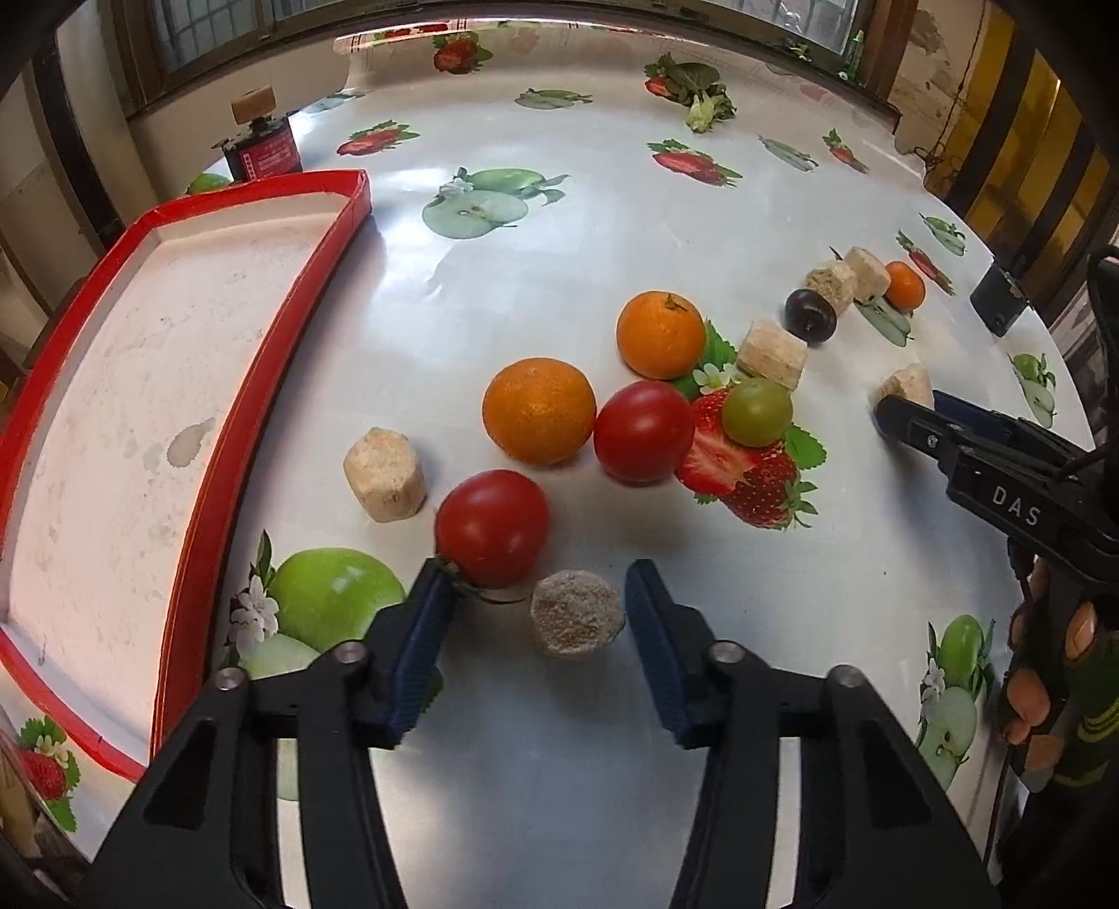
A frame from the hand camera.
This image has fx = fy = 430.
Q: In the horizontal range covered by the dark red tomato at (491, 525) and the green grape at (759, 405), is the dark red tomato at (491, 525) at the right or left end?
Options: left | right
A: left
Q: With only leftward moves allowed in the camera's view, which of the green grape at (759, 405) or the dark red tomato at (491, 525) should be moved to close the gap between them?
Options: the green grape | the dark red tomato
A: the green grape
